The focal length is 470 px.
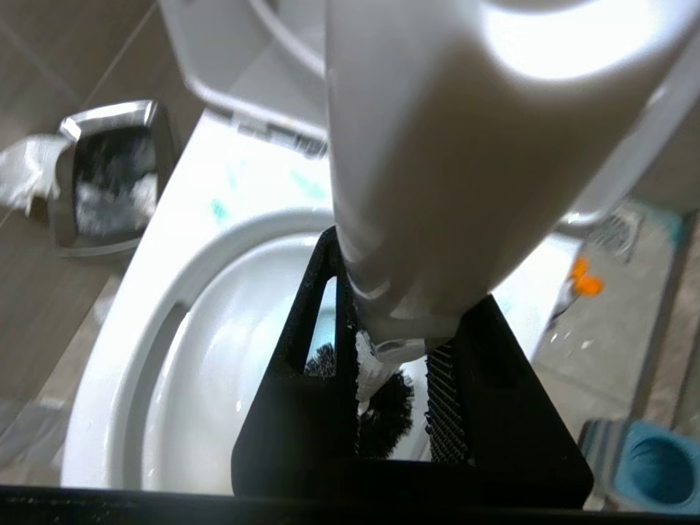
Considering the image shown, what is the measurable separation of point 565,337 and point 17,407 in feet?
2.898

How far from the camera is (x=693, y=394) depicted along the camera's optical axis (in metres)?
0.752

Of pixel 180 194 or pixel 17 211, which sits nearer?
pixel 180 194

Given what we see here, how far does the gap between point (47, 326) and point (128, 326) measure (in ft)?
1.632

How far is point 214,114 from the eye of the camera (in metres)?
0.511

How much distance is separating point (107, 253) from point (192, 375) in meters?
0.226

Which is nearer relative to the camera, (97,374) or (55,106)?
(97,374)

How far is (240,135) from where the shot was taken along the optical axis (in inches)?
19.80

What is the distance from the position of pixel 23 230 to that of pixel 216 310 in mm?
408

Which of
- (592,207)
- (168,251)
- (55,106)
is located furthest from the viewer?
(55,106)

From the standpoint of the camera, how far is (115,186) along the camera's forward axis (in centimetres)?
75.6

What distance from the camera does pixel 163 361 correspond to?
496mm

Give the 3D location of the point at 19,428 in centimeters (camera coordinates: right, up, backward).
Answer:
(-49.9, -25.0, -69.6)

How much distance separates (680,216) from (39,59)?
1068 mm

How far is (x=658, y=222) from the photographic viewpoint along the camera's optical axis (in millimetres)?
880

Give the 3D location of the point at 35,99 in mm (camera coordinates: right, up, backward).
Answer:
(-445, 230, -652)

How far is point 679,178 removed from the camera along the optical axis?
778 millimetres

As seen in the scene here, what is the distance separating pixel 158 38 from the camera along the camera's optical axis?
81.6 centimetres

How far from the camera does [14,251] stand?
2.335 ft

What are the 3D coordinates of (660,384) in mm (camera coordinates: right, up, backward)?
(498, -195, -758)

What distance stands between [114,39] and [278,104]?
466 mm

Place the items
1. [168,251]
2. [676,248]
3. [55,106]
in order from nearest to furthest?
[168,251]
[55,106]
[676,248]
